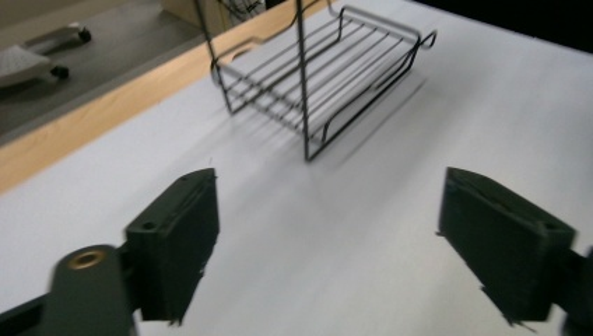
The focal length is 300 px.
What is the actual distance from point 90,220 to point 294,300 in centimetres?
18.1

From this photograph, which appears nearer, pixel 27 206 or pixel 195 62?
pixel 27 206

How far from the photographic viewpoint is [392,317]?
0.648 ft

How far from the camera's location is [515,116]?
0.309m

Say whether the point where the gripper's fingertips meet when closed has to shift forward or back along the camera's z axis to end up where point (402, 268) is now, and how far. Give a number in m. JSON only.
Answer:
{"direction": "forward", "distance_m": 0.104}

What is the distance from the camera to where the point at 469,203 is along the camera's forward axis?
8.1cm

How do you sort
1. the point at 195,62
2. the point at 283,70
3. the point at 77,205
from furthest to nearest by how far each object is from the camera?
the point at 195,62
the point at 283,70
the point at 77,205

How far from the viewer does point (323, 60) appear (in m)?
0.381

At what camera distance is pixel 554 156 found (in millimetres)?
276

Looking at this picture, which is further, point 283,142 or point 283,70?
point 283,70

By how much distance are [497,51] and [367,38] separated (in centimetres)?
16.5

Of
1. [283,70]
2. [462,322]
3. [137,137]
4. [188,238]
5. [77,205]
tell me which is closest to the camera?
[188,238]

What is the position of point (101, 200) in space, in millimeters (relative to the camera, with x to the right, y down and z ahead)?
(-169, 28, 261)

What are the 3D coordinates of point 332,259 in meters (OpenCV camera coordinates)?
(0.026, 0.067, 0.223)

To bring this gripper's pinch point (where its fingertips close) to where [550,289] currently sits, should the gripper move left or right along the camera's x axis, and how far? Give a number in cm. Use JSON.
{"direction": "right", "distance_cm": 4.4}

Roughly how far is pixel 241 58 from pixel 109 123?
17.6cm

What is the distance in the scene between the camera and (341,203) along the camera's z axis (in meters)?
0.252

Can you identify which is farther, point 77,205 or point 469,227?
point 77,205

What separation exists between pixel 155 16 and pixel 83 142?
71.68 inches

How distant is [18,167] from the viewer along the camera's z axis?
307mm

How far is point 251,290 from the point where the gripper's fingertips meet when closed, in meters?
0.131

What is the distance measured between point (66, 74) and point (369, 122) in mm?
1652

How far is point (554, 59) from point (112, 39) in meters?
1.909

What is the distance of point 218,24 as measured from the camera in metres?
1.596

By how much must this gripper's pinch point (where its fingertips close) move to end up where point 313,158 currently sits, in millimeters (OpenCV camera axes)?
(6, -16, 170)

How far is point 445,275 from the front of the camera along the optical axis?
21.3cm

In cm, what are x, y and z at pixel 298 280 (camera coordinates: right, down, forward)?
(0.1, 7.9, 21.4)
